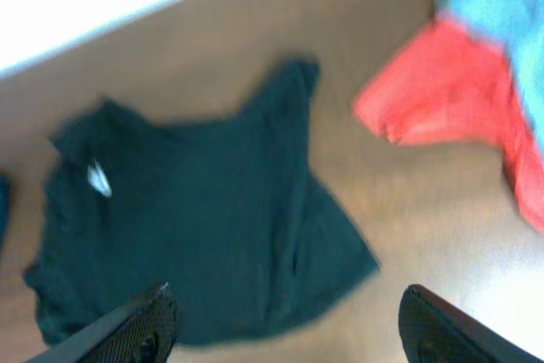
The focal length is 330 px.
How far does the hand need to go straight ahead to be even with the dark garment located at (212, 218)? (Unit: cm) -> About 33.7 centimetres, forward only.
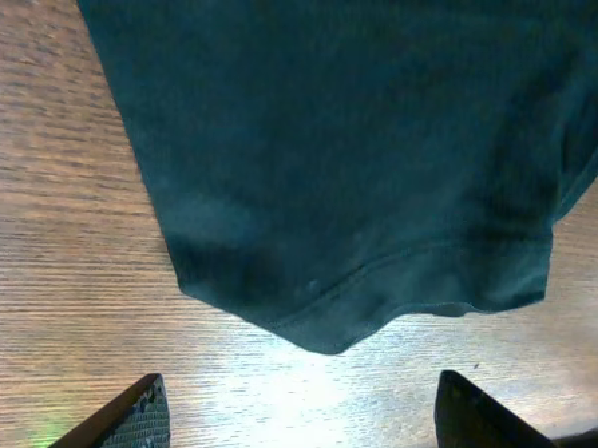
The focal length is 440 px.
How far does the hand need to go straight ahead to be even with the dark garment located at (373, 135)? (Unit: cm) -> About 4.2 centimetres, forward only.
